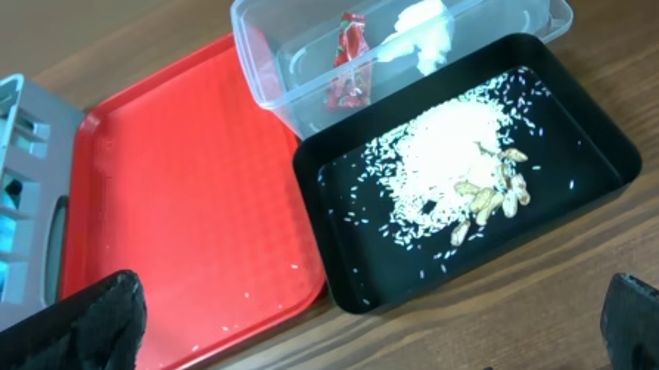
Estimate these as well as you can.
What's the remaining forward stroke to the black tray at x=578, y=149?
Roughly 11.9in.

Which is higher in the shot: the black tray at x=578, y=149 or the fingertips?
The black tray at x=578, y=149.

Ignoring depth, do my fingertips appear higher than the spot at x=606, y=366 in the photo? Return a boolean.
True.

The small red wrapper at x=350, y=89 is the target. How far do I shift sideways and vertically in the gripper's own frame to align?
1.0in to the left; 3.7in down.

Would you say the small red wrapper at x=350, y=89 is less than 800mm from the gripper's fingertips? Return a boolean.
True

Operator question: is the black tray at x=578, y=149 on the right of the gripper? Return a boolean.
True

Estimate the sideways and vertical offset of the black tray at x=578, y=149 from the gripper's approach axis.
7.1in to the right; 5.1in down.

